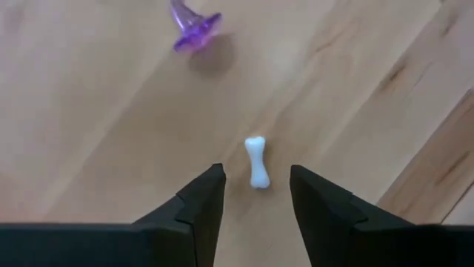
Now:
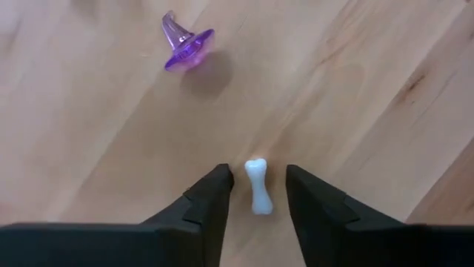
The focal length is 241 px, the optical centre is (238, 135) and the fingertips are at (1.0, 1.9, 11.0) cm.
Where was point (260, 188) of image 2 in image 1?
[258, 164]
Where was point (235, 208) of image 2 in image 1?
[234, 181]
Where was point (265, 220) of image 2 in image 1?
[262, 193]
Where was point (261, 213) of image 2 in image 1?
[258, 187]
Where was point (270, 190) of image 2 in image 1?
[266, 166]
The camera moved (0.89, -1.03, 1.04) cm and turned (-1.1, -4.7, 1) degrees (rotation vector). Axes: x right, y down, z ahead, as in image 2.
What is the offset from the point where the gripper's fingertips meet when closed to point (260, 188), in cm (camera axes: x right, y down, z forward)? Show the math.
Match in image 1: (258, 164)
Lens distortion: small
Corrected for the turn = (258, 164) rotated by (1.1, 4.7, -1) degrees = (278, 159)
Disparity in y = 159 - 188 = -29 px
Pixels from centre = 159 - 135 = 24 px
Depth = (focal length × move down - pixels from centre × move ahead) / disparity = (241 × (-1.03) - 24 × 1.04) / (-29) = (-248.23 - 24.96) / (-29) = -273.19 / (-29) = 9.4 cm
Right of the camera = (x - centre x) × depth / focal length = (260 - 238) × 9.4 / 241 = 0.9 cm
Down from the camera = (y - centre y) × depth / focal length = (188 - 135) × 9.4 / 241 = 2.1 cm
Offset = (right, down, depth) - fingertips = (0.9, 2.1, 9.4) - (1.0, 1.9, 11.0) = (-0.1, 0.2, -1.6) cm
Between the fingers? yes
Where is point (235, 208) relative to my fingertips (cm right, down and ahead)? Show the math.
Match in image 1: (234, 181)
Lens distortion: small
Corrected for the turn = (234, 181) rotated by (1.1, 4.7, -1) degrees = (255, 176)
Disparity in y = 176 - 208 = -32 px
Pixels from centre = 176 - 135 = 41 px
Depth = (focal length × move down - pixels from centre × move ahead) / disparity = (241 × (-1.03) - 41 × 1.04) / (-32) = (-248.23 - 42.64) / (-32) = -290.87 / (-32) = 9.1 cm
Right of the camera = (x - centre x) × depth / focal length = (235 - 238) × 9.1 / 241 = -0.1 cm
Down from the camera = (y - centre y) × depth / focal length = (208 - 135) × 9.1 / 241 = 2.8 cm
Offset = (right, down, depth) - fingertips = (-0.1, 2.8, 9.1) - (1.0, 1.9, 11.0) = (-1.1, 0.9, -1.9) cm
Between the fingers? yes
